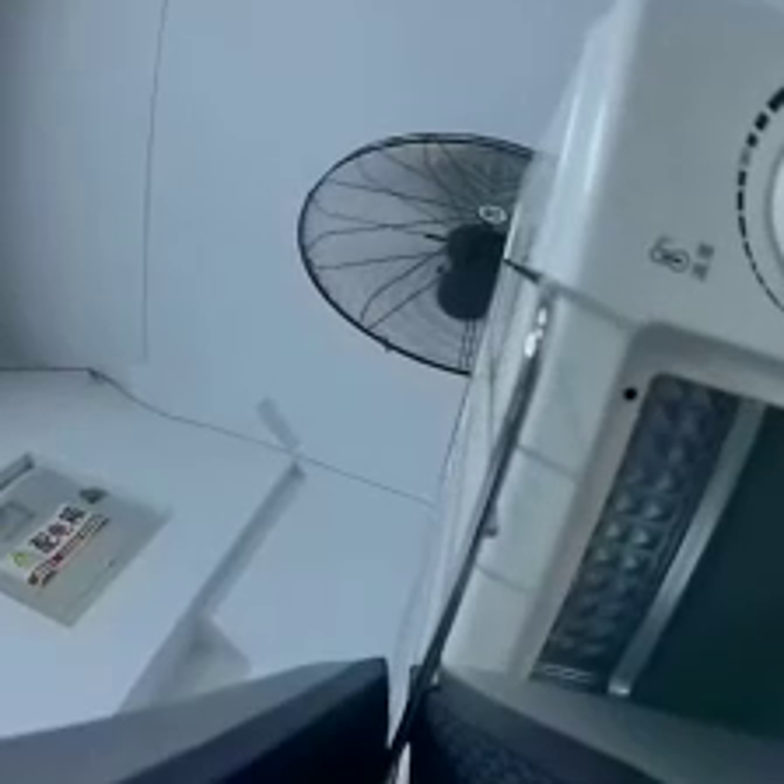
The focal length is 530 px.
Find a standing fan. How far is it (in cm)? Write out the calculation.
Location: (414, 243)
Opposite edges: (375, 340), (428, 134)
Span in pixels = √((428 − 375)² + (340 − 134)²) = 213 px
Physical span ≈ 46.1 cm
Depth = focal length × physical span / span in pixels = 530 × 46.1 / 213 = 114.7 cm
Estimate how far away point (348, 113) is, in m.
1.361
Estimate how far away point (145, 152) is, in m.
1.512
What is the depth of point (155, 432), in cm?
171.5
